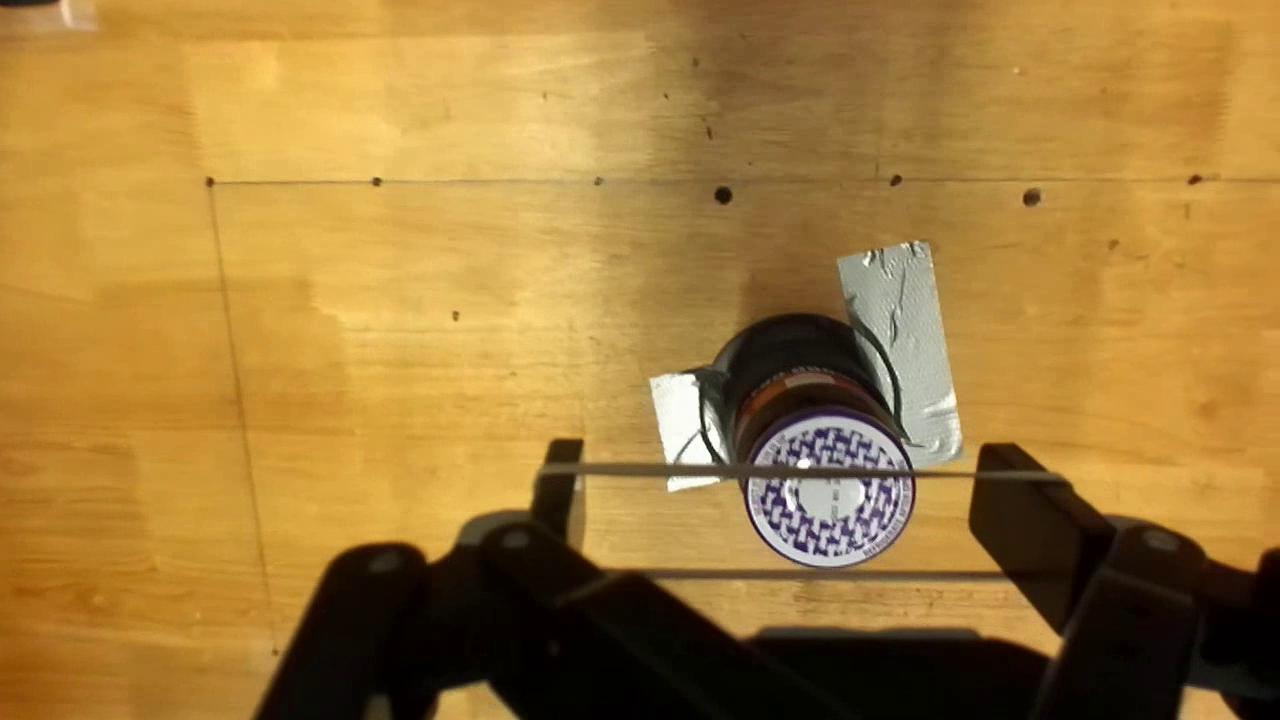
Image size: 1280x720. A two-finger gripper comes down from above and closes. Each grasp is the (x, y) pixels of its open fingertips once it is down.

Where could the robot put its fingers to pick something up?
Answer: [[716, 487], [914, 415]]

